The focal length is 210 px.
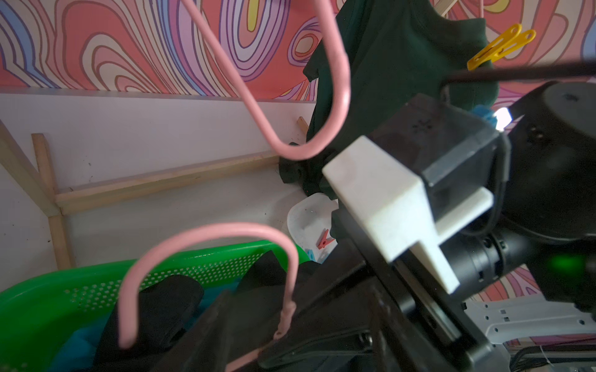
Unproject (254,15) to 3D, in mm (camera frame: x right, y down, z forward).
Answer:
(-112, -394, 524)

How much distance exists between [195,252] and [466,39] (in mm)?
438

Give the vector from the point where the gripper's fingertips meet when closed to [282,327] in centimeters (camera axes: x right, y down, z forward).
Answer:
(-1.0, 2.9, 2.7)

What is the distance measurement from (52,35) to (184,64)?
0.712 ft

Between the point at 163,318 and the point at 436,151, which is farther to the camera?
the point at 163,318

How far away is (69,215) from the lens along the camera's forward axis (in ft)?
1.037

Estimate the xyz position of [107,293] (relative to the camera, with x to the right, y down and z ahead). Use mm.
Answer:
(-230, 125, 250)

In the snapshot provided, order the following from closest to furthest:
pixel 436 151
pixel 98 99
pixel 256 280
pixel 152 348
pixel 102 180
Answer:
pixel 436 151 < pixel 152 348 < pixel 256 280 < pixel 102 180 < pixel 98 99

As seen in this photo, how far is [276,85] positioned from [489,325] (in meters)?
0.778

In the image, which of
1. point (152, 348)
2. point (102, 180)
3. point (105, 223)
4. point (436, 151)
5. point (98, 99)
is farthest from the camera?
point (98, 99)

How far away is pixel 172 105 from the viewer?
0.519 meters

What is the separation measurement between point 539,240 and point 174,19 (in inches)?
24.91

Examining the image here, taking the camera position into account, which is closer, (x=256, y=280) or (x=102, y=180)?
(x=256, y=280)

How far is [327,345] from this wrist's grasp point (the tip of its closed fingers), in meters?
0.054

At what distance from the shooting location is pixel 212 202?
437mm

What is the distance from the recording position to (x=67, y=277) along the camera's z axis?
218 millimetres

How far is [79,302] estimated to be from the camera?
240 millimetres

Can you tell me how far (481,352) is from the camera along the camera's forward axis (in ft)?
0.316

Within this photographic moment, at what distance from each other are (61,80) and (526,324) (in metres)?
0.939

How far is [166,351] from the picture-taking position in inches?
2.43

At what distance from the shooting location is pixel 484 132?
0.060 metres

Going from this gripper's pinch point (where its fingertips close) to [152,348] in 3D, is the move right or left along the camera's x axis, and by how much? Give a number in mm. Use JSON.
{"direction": "left", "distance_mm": 148}

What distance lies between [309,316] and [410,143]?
0.346ft

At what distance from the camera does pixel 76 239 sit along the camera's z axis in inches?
12.14

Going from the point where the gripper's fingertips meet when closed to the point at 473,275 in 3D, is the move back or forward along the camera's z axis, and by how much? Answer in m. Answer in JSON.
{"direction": "forward", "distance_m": 0.037}

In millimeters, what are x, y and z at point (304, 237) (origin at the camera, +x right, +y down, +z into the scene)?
(14, 121, 494)
